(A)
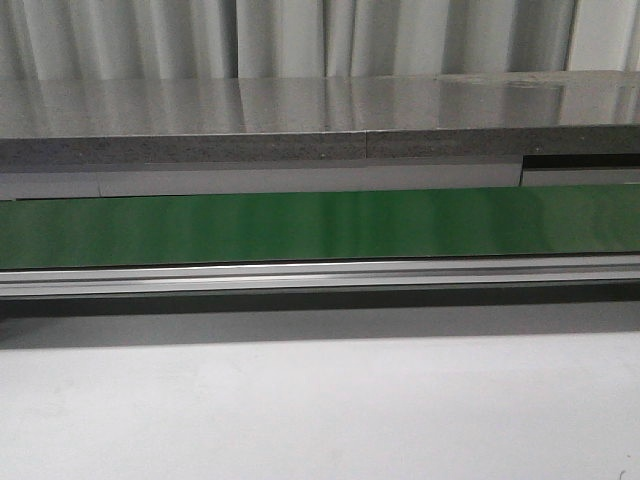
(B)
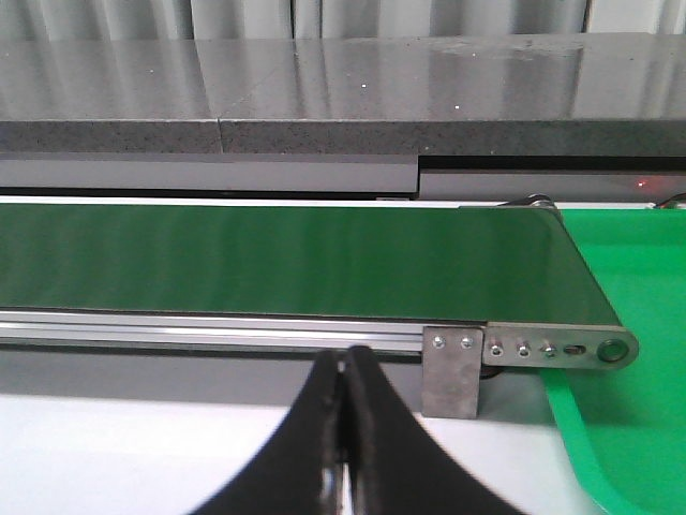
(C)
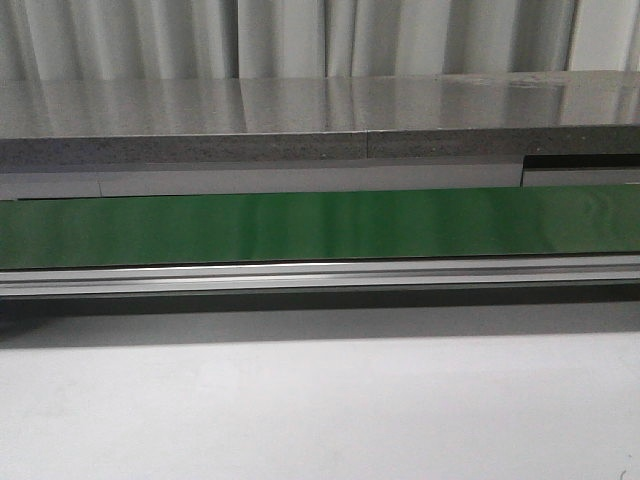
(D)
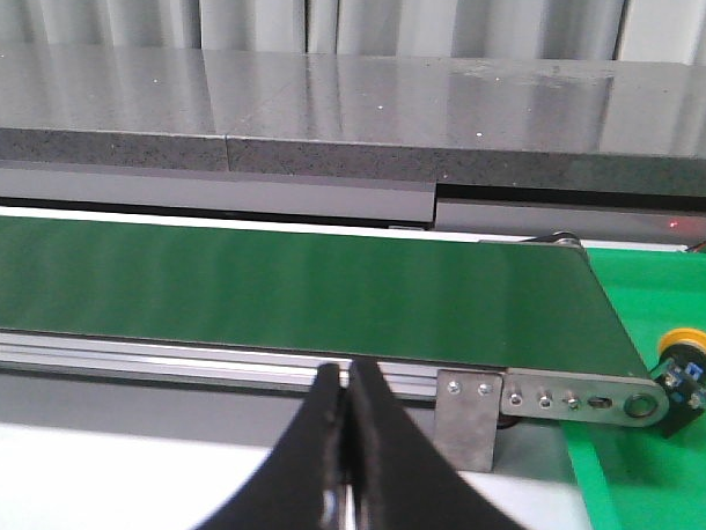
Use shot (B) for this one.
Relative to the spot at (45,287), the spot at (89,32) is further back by 858 millimeters.
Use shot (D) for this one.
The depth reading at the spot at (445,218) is 621 millimeters.
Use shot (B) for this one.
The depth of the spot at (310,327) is 313 millimeters.
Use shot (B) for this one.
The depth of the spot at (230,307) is 322 millimeters.
